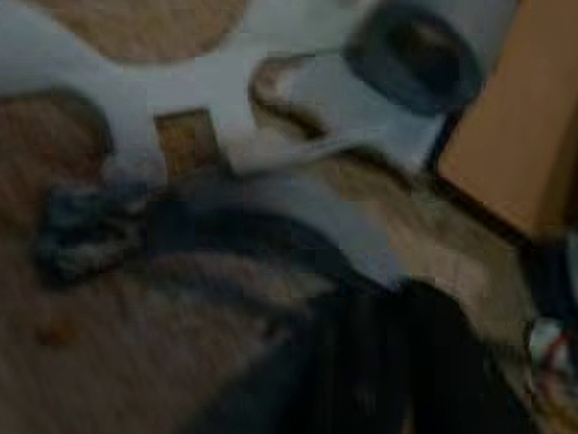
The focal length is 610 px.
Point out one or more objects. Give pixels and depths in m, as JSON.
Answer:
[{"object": "dark grey strip", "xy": [263, 233], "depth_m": 0.127}]

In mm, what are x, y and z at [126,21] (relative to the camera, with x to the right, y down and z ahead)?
(-38, -46, 145)

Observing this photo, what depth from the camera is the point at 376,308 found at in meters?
0.098

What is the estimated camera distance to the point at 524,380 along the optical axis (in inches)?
5.26

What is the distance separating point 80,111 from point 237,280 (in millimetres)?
51

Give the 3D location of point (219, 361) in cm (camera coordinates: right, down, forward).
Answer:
(-1.3, 2.8, 12.0)

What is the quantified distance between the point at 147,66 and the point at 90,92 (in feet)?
0.047

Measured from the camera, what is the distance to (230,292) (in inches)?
4.90

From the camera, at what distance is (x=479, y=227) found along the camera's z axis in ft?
0.476

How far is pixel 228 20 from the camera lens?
15.1 centimetres

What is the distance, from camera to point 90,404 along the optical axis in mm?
115

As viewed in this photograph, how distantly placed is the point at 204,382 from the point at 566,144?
0.352 feet

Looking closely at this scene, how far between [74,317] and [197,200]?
3.3cm

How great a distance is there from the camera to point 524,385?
13.3cm

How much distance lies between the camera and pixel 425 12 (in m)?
0.128
